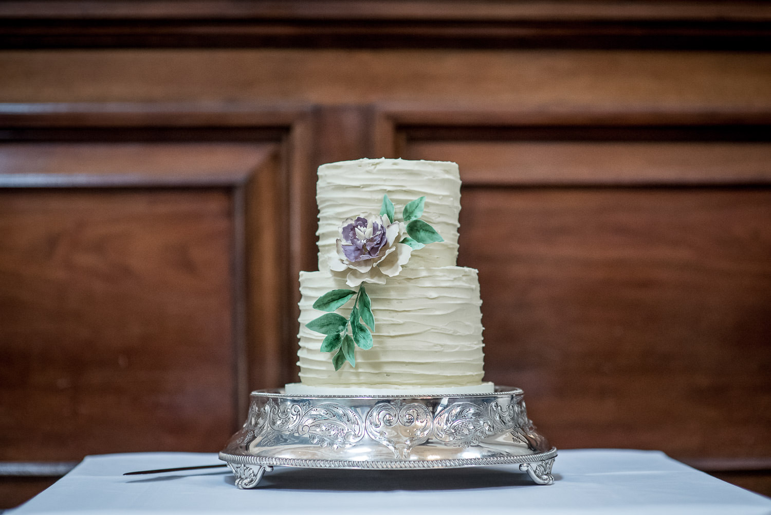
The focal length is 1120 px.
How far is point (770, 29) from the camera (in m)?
1.683
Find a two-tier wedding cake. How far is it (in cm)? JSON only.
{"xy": [390, 286], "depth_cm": 129.5}
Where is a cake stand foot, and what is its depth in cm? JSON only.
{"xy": [248, 474], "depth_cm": 126.3}
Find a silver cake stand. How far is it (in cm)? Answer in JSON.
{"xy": [388, 433], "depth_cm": 123.2}
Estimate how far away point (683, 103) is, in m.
1.686
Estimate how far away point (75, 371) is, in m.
1.633
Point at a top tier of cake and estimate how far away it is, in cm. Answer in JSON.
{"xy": [401, 191], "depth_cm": 131.9}
